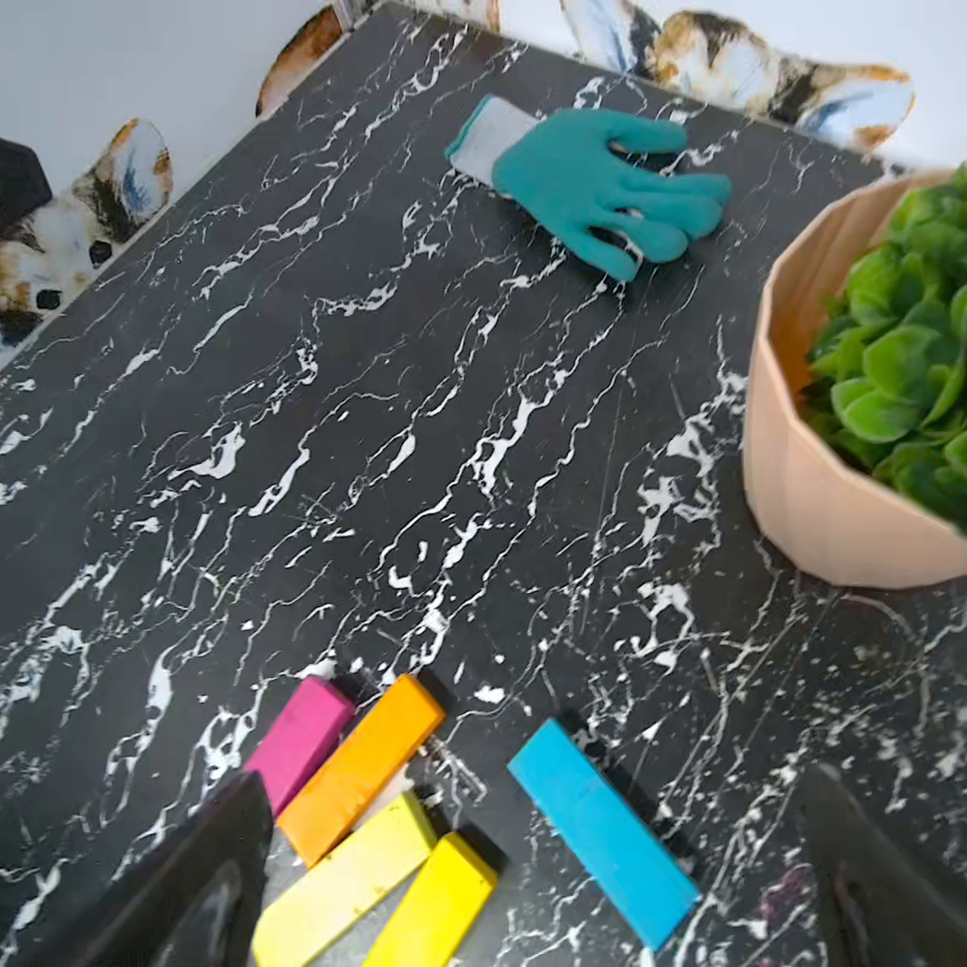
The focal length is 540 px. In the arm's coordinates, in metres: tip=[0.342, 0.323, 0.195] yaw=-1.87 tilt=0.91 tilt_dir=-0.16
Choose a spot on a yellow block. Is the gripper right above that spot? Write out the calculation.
Yellow block: at (377, 857)
Spot straight below the gripper: (603, 774)
Error right in the picture ≈ -0.104 m
Error up in the picture ≈ -0.033 m
Picture right, in the arm's axes = (cos(yaw), sin(yaw)) = (cos(-1.87), sin(-1.87)) = (-0.295, -0.956)
Picture up, in the arm's axes = (-sin(yaw), cos(yaw)) = (0.956, -0.295)
Move = error right × picture right + error up × picture up = -0.104 × (-0.295, -0.956) + (-0.033) × (0.956, -0.295) = (-0.001, 0.109) m
Goal = tip + move = (0.342, 0.323) + (-0.001, 0.109) = (0.341, 0.432) m
Length of the move = √((-0.001)² + 0.109²) = 0.109 m
Lined up (within 0.02 m)? 0.109 ≥ 0.02, so no
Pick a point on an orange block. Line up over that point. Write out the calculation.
Orange block: at (404, 716)
Spot straight below the gripper: (603, 774)
Error right in the picture ≈ -0.097 m
Error up in the picture ≈ 0.023 m
Picture right, in the arm's axes = (cos(yaw), sin(yaw)) = (cos(-1.87), sin(-1.87)) = (-0.295, -0.956)
Picture up, in the arm's axes = (-sin(yaw), cos(yaw)) = (0.956, -0.295)
Move = error right × picture right + error up × picture up = -0.097 × (-0.295, -0.956) + 0.023 × (0.956, -0.295) = (0.051, 0.086) m
Goal = tip + move = (0.342, 0.323) + (0.051, 0.086) = (0.393, 0.409) m
Length of the move = √(0.051² + 0.086²) = 0.100 m
Lined up before the move (within 0.02 m)? 0.100 ≥ 0.02, so no
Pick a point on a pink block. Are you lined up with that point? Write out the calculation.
Pink block: at (301, 736)
Spot straight below the gripper: (603, 774)
Error right in the picture ≈ -0.150 m
Error up in the picture ≈ 0.014 m
Picture right, in the arm's axes = (cos(yaw), sin(yaw)) = (cos(-1.87), sin(-1.87)) = (-0.295, -0.956)
Picture up, in the arm's axes = (-sin(yaw), cos(yaw)) = (0.956, -0.295)
Move = error right × picture right + error up × picture up = -0.150 × (-0.295, -0.956) + 0.014 × (0.956, -0.295) = (0.058, 0.139) m
Goal = tip + move = (0.342, 0.323) + (0.058, 0.139) = (0.400, 0.462) m
Length of the move = √(0.058² + 0.139²) = 0.151 m
Lined up (within 0.02 m)? 0.151 ≥ 0.02, so no
